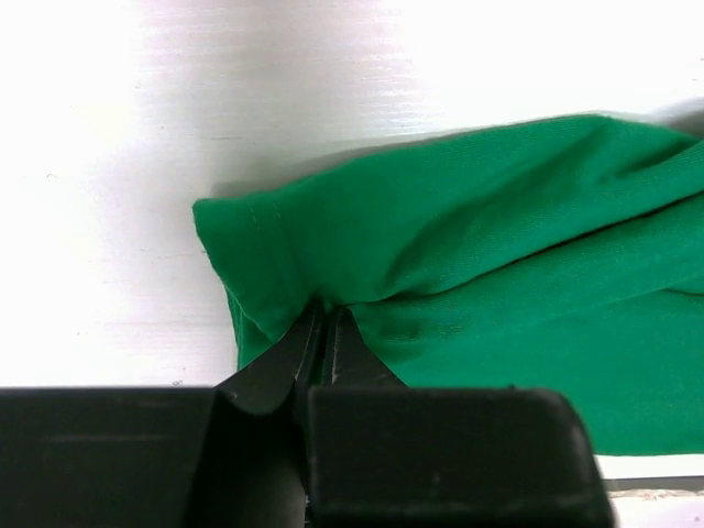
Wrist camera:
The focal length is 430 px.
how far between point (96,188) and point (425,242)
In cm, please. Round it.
Around 10 cm.
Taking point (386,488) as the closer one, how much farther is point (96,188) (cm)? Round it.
Around 10 cm, I think.
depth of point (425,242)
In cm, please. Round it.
14 cm from the camera.
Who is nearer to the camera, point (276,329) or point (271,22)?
Point (271,22) is closer.
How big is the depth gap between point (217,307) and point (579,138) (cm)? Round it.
I'd say 5 cm.
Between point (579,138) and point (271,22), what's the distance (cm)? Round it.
Roughly 9 cm in a straight line.
